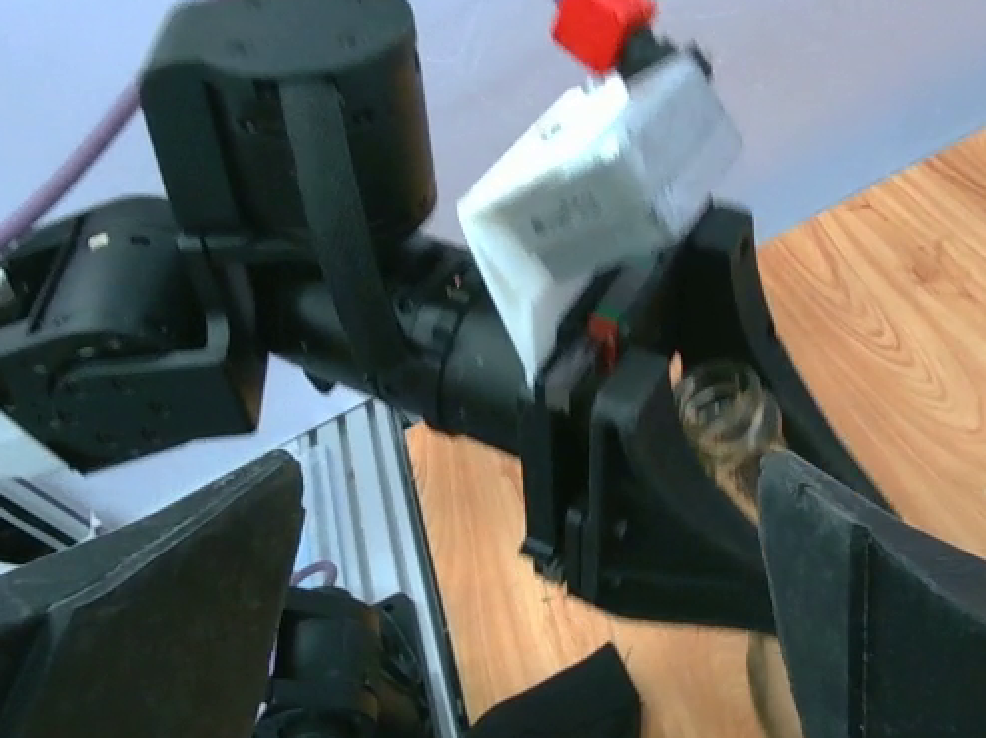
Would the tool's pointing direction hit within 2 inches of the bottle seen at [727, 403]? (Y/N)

N

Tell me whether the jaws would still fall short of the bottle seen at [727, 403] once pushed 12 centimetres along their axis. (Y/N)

N

